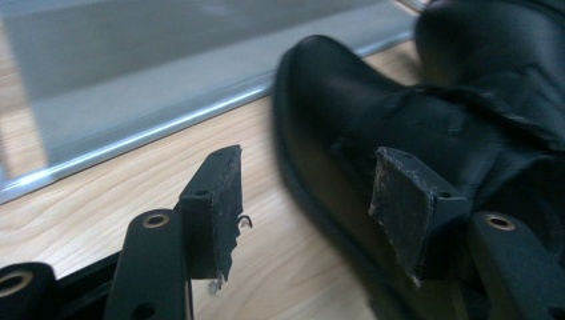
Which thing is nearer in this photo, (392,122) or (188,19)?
(392,122)

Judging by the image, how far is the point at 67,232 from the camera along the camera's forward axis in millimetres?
174

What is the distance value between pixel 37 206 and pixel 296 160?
6.68 inches

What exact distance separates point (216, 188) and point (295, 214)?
0.414ft

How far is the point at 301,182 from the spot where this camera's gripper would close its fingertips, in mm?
91

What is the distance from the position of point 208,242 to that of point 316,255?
12.1 centimetres

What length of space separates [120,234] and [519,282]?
191 millimetres

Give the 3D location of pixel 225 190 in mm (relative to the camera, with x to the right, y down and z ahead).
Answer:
(-16, 9, 83)

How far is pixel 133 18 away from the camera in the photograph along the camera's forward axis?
1.019ft

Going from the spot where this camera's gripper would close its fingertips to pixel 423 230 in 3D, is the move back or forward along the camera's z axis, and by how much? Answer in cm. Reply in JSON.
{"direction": "back", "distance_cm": 3.7}

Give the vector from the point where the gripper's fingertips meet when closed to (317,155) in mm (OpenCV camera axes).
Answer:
(13, -9, 75)

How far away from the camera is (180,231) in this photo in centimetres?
6.7

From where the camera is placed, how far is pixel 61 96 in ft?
0.771

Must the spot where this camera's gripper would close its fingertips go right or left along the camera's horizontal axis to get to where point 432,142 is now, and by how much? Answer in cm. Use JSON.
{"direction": "right", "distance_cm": 5.1}

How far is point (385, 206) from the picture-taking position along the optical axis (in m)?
0.097

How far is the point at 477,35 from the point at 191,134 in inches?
9.52

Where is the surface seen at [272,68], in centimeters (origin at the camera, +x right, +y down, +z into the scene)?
(-0.8, -8.9, 28.3)

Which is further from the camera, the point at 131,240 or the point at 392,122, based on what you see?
the point at 392,122

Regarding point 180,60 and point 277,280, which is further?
point 180,60

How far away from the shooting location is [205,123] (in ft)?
0.777

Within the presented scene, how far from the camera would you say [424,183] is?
79mm

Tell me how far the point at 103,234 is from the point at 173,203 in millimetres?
44

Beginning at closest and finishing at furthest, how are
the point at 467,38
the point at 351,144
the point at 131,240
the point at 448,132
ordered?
the point at 131,240
the point at 448,132
the point at 351,144
the point at 467,38

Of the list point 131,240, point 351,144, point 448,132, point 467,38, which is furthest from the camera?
point 467,38

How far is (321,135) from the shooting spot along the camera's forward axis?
0.604 feet

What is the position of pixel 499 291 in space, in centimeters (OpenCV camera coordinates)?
(4.0, 2.4, 5.3)

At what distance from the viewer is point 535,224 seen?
0.096 meters
